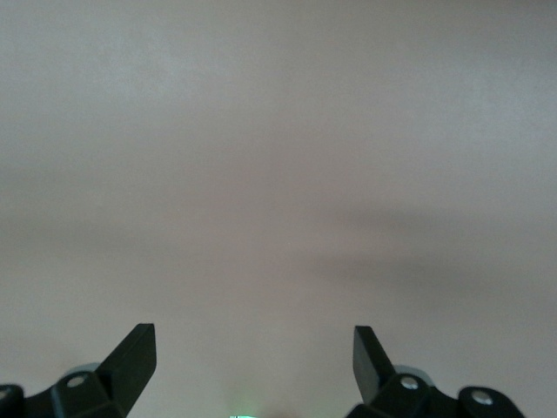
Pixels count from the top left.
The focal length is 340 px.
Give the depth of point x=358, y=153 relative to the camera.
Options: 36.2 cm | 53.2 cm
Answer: 53.2 cm
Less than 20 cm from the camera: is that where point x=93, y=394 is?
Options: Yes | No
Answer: Yes
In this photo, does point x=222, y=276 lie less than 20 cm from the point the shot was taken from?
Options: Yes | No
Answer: No
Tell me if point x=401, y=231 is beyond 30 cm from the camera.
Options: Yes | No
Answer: Yes
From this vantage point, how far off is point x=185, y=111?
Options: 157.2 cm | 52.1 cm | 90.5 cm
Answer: 52.1 cm
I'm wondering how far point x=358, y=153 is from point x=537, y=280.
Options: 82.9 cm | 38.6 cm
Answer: 38.6 cm
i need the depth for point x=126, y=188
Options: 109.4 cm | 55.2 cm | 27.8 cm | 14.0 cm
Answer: 55.2 cm
